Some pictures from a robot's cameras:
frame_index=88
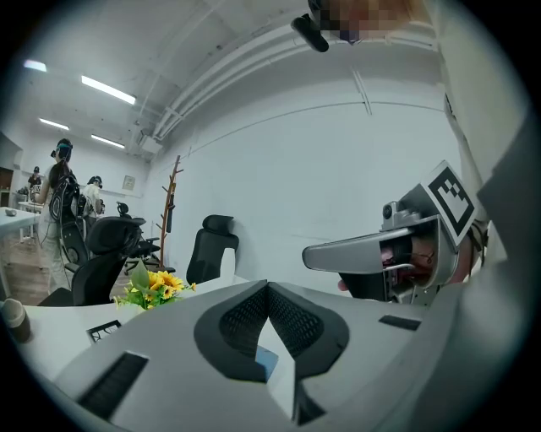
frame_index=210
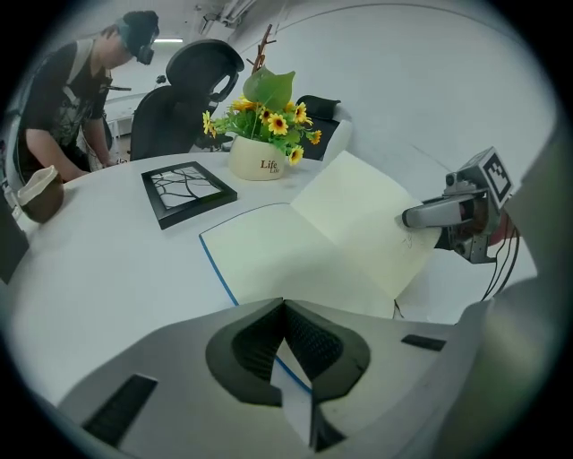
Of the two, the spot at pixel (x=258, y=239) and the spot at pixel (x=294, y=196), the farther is the spot at pixel (x=294, y=196).
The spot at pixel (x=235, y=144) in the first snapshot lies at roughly 1.28 metres from the camera.
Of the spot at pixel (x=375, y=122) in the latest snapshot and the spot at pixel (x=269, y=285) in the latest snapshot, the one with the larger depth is the spot at pixel (x=375, y=122) in the latest snapshot.
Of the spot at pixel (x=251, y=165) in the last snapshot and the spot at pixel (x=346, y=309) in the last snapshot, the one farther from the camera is the spot at pixel (x=251, y=165) in the last snapshot.
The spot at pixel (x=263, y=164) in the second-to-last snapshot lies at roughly 1.05 metres from the camera.
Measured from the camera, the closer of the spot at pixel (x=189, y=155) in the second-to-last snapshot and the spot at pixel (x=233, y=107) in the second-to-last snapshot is the spot at pixel (x=233, y=107) in the second-to-last snapshot.
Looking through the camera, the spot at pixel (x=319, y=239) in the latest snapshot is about 0.18 metres away.
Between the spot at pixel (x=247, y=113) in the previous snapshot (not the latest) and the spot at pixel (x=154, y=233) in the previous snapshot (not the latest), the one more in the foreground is the spot at pixel (x=247, y=113) in the previous snapshot (not the latest).
